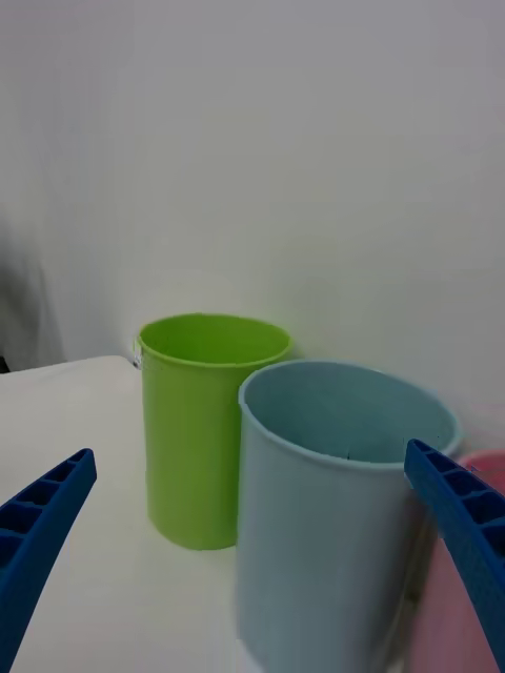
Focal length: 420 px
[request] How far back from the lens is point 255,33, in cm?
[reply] Point 255,33 sits about 45.9 cm away.
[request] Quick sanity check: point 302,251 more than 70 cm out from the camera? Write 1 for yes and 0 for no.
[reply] 0
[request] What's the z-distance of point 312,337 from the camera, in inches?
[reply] Depth: 18.4 in.
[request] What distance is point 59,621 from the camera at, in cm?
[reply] 36.3 cm.
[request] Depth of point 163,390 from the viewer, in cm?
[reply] I'd say 39.7 cm.
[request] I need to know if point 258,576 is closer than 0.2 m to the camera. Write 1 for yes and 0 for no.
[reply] 0
